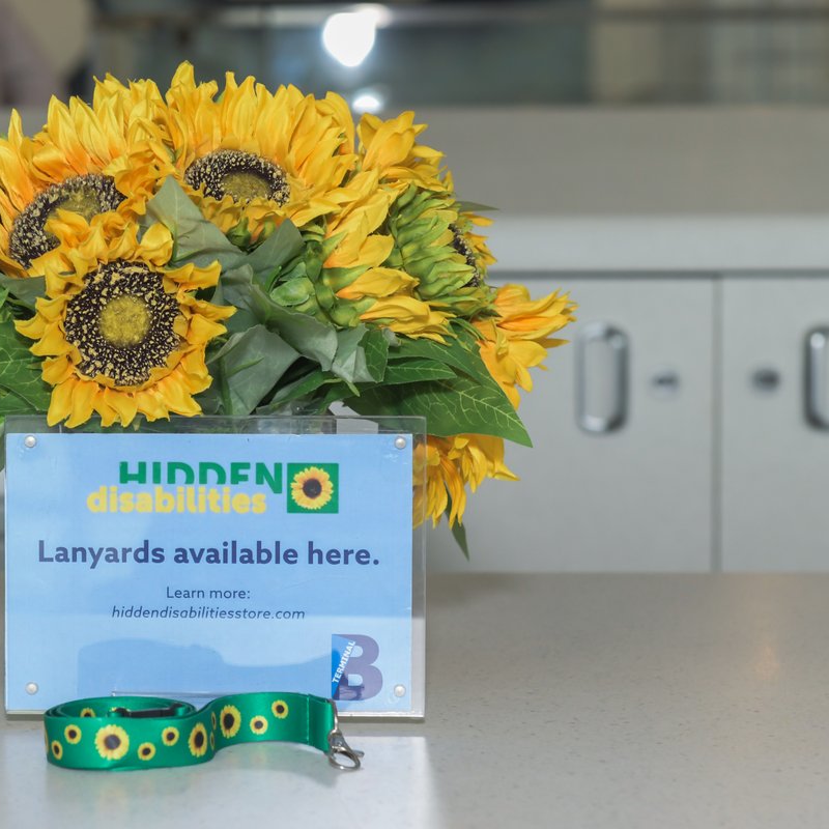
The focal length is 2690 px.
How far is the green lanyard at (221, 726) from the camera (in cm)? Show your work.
Opposite edges: (45, 732), (340, 730)
Physical span ≈ 11.6 cm
Span in the image = √((340 − 45)² + (732 − 730)²) = 295 px
Depth = focal length × physical span ÷ span in the image = 2690 × 11.6 ÷ 295 = 105.8 cm
